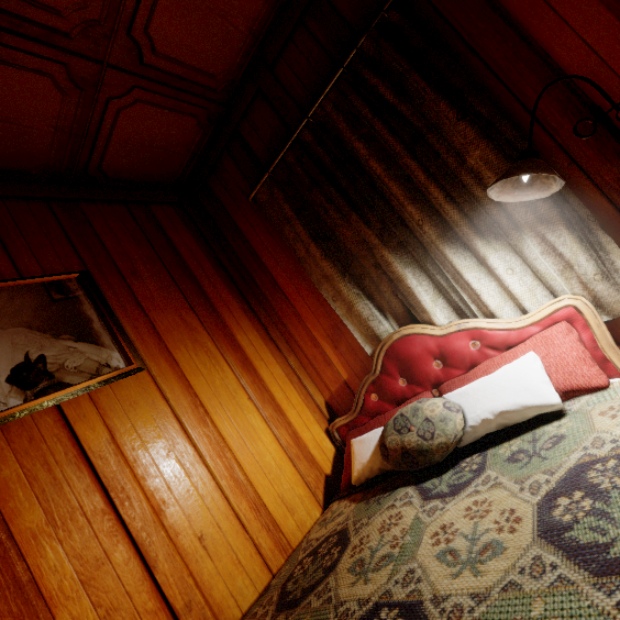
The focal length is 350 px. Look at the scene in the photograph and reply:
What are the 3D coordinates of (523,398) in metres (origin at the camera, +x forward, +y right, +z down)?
(1.30, 0.79, 0.33)

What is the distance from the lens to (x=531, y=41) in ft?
4.98

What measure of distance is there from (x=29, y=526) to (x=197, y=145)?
2.33 m

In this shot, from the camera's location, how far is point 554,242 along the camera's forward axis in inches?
58.8

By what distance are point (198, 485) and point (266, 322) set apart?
1.22m

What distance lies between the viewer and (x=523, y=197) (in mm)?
1362

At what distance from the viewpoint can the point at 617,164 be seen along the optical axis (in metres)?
1.45

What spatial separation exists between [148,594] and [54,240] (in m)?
1.74

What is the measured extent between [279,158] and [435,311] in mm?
1286

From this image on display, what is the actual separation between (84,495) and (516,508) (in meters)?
1.51

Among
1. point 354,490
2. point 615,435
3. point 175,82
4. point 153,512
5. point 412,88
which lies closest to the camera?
point 615,435

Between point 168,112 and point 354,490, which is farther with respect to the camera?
point 168,112

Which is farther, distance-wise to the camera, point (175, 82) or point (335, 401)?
point (335, 401)

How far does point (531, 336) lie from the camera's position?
1.58 metres

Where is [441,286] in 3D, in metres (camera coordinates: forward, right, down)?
(1.84, 0.68, -0.12)

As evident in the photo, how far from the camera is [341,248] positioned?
214 cm

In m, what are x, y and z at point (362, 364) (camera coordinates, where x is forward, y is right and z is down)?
(2.29, 0.34, 0.36)

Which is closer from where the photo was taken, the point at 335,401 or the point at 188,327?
the point at 188,327

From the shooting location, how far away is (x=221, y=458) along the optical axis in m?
1.77

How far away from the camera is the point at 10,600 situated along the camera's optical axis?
107cm

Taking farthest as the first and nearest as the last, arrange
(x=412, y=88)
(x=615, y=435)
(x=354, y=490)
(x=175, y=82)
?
(x=175, y=82)
(x=354, y=490)
(x=412, y=88)
(x=615, y=435)

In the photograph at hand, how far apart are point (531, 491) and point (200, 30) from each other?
8.09ft

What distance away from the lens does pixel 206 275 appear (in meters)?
2.46
